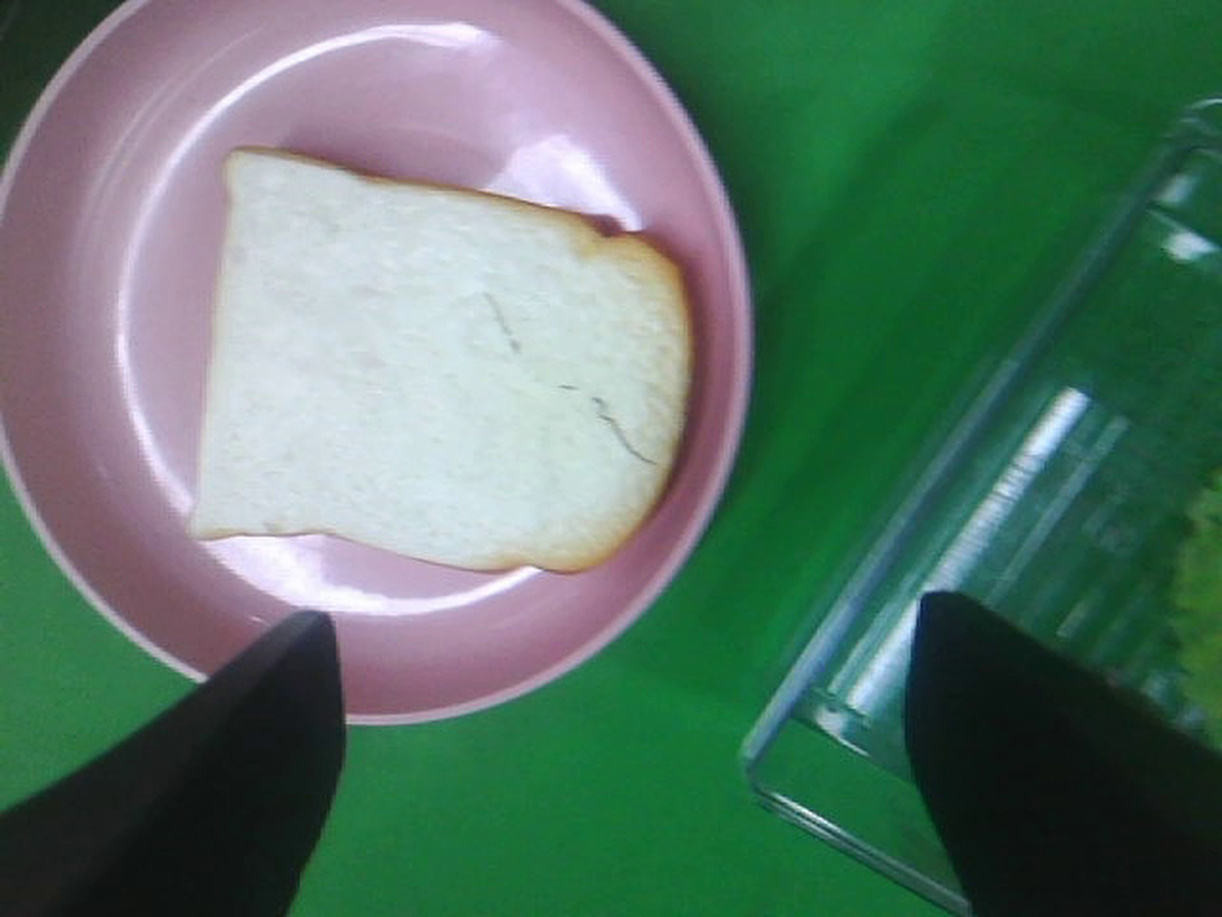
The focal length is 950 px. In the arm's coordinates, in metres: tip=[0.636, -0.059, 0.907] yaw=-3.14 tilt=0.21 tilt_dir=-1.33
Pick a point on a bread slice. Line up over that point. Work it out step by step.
Bread slice: pixel (451, 367)
Spot straight below the gripper: (626, 466)
Offset right in the image ≈ -0.046 m
Offset up in the image ≈ 0.025 m
Image right, in the arm's axes = (cos(yaw), sin(yaw)) = (cos(-3.14), sin(-3.14)) = (-1.000, -0.002)
Image up, in the arm's axes = (-sin(yaw), cos(yaw)) = (0.002, -1.000)
Move = offset right * image right + offset up * image up = -0.046 * (-1.000, -0.002) + 0.025 * (0.002, -1.000) = (0.046, -0.025) m
New position = tip + move = (0.636, -0.059) + (0.046, -0.025) = (0.682, -0.084) m
Length of the move = sqrt(0.046^2 + (-0.025)^2) = 0.052 m
Lined up to begin with (within 0.02 m)? 0.052 >= 0.02, so no
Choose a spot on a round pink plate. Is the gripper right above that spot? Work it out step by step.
Round pink plate: pixel (524, 100)
Spot straight below the gripper: (626, 466)
Offset right in the image ≈ -0.028 m
Offset up in the image ≈ 0.094 m
Image right, in the arm's axes = (cos(yaw), sin(yaw)) = (cos(-3.14), sin(-3.14)) = (-1.000, -0.002)
Image up, in the arm's axes = (-sin(yaw), cos(yaw)) = (0.002, -1.000)
Move = offset right * image right + offset up * image up = -0.028 * (-1.000, -0.002) + 0.094 * (0.002, -1.000) = (0.028, -0.094) m
New position = tip + move = (0.636, -0.059) + (0.028, -0.094) = (0.664, -0.153) m
Length of the move = sqrt(0.028^2 + (-0.094)^2) = 0.098 m
Lined up (within 0.02 m)? 0.098 >= 0.02, so no
